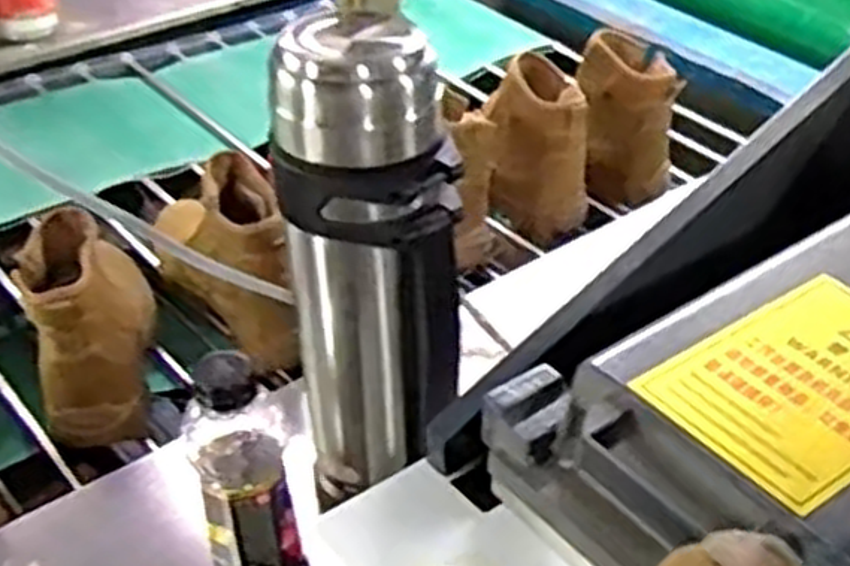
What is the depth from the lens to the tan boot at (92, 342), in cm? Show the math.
Edges: (63, 206), (119, 443)
Actual span parallel to the image plane: about 21.9 cm
Span in pixels = sqrt((119 - 63)^2 + (443 - 206)^2) = 244 px
Focal length: about 1060 px
Depth = focal length * actual span / span in pixels = 1060 * 21.9 / 244 = 95.1 cm
